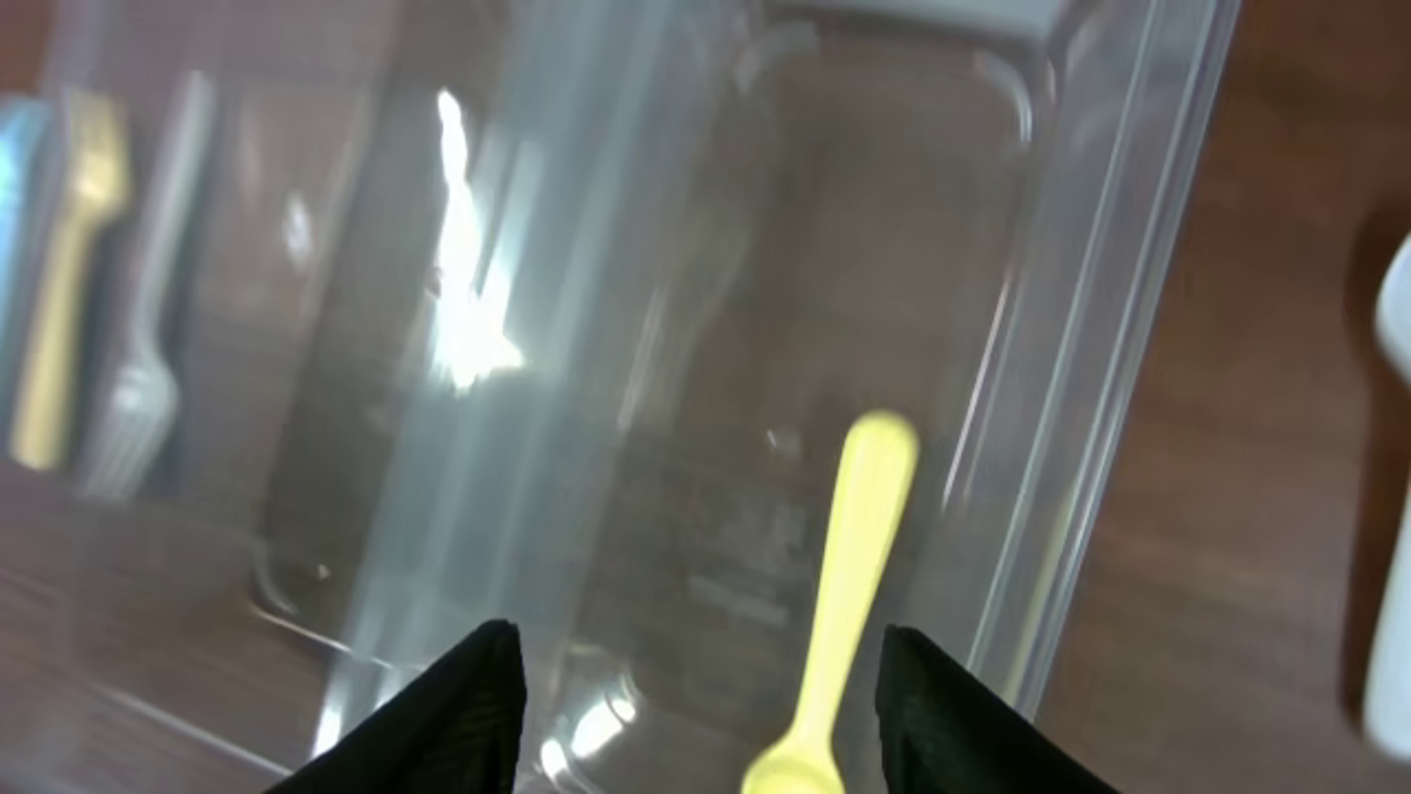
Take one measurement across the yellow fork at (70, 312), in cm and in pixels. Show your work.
True size ≈ 16.1 cm
Edge pixels: (44, 468), (106, 100)
Size in pixels = sqrt((106 - 44)^2 + (468 - 100)^2) = 373 px
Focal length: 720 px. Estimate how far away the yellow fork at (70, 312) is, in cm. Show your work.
Depth = focal length * true size / size in pixels = 720 * 16.1 / 373 = 31.1 cm
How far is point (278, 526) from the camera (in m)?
0.28
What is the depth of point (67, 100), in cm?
31.1
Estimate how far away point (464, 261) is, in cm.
27.1
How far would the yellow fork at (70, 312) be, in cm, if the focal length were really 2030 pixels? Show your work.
Depth = focal length * true size / size in pixels = 2030 * 16.1 / 373 = 87.6 cm
